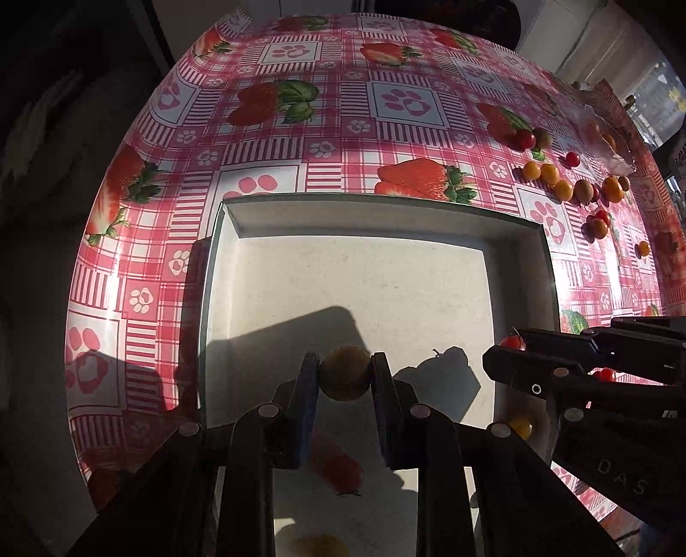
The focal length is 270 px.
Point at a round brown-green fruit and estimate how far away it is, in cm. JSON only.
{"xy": [345, 372], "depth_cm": 10.8}
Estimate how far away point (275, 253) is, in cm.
16.5
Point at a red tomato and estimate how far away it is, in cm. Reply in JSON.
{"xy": [339, 467], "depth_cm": 12.4}
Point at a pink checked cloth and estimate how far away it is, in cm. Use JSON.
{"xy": [403, 99], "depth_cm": 20.8}
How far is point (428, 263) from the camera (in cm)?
16.8
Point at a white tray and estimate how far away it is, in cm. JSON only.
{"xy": [377, 202], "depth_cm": 14.5}
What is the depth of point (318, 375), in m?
0.111
